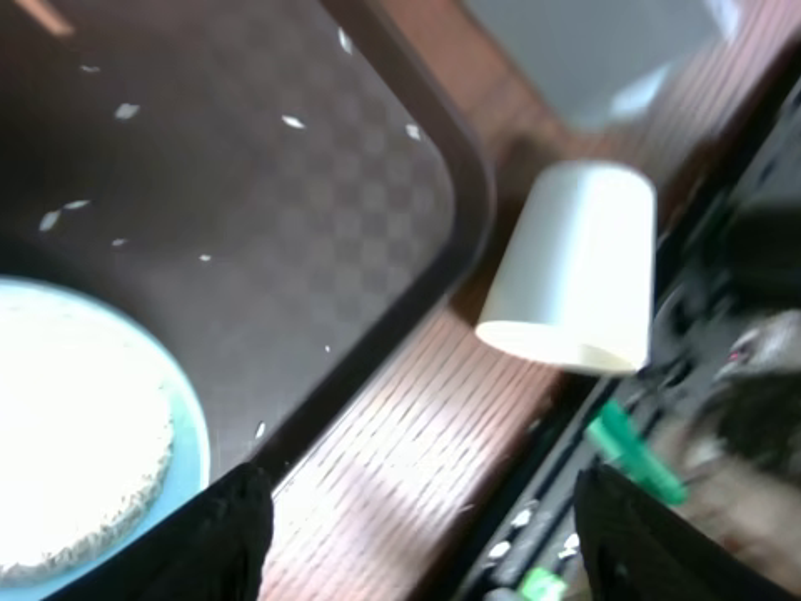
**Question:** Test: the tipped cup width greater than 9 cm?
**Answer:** no

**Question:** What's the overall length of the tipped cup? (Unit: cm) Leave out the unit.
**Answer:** 10.3

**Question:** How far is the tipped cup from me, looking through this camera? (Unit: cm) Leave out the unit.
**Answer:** 22.3

